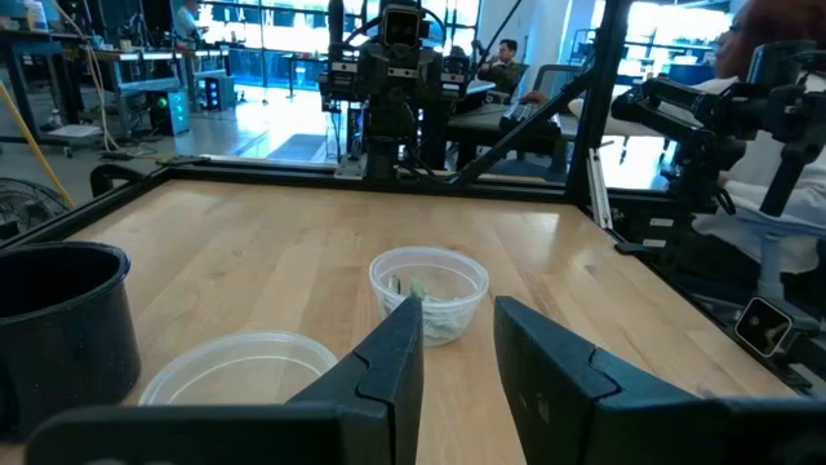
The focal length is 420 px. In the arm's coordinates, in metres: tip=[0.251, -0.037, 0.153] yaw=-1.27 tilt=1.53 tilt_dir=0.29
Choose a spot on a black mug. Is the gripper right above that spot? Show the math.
Black mug: at (70, 359)
Spot straight below the gripper: below the picture
Error right in the picture: about -0.206 m
Error up in the picture: about 0.106 m
Picture right, in the arm's axes = (cos(yaw), sin(yaw)) = (cos(-1.27), sin(-1.27)) = (0.296, -0.955)
Picture up, in the arm's axes = (-sin(yaw), cos(yaw)) = (0.955, 0.296)
Move = error right * picture right + error up * picture up = -0.206 * (0.296, -0.955) + 0.106 * (0.955, 0.296) = (0.040, 0.228) m
Goal = tip + move = (0.251, -0.037) + (0.040, 0.228) = (0.291, 0.191) m
Length of the move = sqrt(0.040^2 + 0.228^2) = 0.231 m
Lined up (within 0.02 m)? 0.231 >= 0.02, so no
